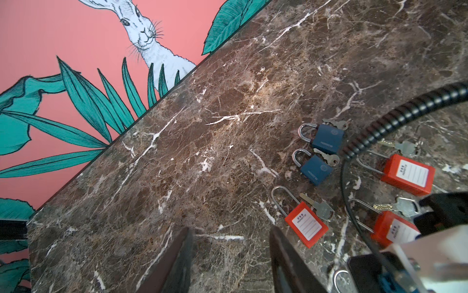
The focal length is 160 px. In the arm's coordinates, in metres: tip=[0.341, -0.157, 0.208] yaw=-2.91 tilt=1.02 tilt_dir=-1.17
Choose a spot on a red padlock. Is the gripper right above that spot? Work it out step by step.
Red padlock: at (303, 220)
Going straight down, the gripper lands at: (260, 241)
Gap right in the picture: about 0.065 m
Gap up in the picture: about 0.024 m
Picture right, in the arm's axes = (cos(yaw), sin(yaw)) = (cos(-2.91), sin(-2.91)) = (-0.973, -0.230)
Picture up, in the arm's axes = (-sin(yaw), cos(yaw)) = (0.230, -0.973)
Move = gap right * picture right + gap up * picture up = 0.065 * (-0.973, -0.230) + 0.024 * (0.230, -0.973) = (-0.058, -0.038) m
Target = tip + move = (0.341, -0.157) + (-0.058, -0.038) = (0.283, -0.195) m
Length of the move = sqrt((-0.058)^2 + (-0.038)^2) = 0.069 m
Lined up (within 0.02 m)? 0.069 >= 0.02, so no
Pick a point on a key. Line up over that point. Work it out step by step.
Key: at (332, 159)
Going straight down, the gripper lands at: (260, 241)
Gap right in the picture: about 0.133 m
Gap up in the picture: about 0.110 m
Picture right, in the arm's axes = (cos(yaw), sin(yaw)) = (cos(-2.91), sin(-2.91)) = (-0.973, -0.230)
Picture up, in the arm's axes = (-sin(yaw), cos(yaw)) = (0.230, -0.973)
Move = gap right * picture right + gap up * picture up = 0.133 * (-0.973, -0.230) + 0.110 * (0.230, -0.973) = (-0.104, -0.138) m
Target = tip + move = (0.341, -0.157) + (-0.104, -0.138) = (0.237, -0.295) m
Length of the move = sqrt((-0.104)^2 + (-0.138)^2) = 0.173 m
Lined up already (within 0.02 m)? 0.173 >= 0.02, so no
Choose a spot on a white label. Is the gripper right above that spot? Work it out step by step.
White label: at (410, 172)
Going straight down, the gripper lands at: (260, 241)
Gap right in the picture: about 0.218 m
Gap up in the picture: about 0.074 m
Picture right, in the arm's axes = (cos(yaw), sin(yaw)) = (cos(-2.91), sin(-2.91)) = (-0.973, -0.230)
Picture up, in the arm's axes = (-sin(yaw), cos(yaw)) = (0.230, -0.973)
Move = gap right * picture right + gap up * picture up = 0.218 * (-0.973, -0.230) + 0.074 * (0.230, -0.973) = (-0.195, -0.122) m
Target = tip + move = (0.341, -0.157) + (-0.195, -0.122) = (0.146, -0.279) m
Length of the move = sqrt((-0.195)^2 + (-0.122)^2) = 0.230 m
Lined up (within 0.02 m)? 0.230 >= 0.02, so no
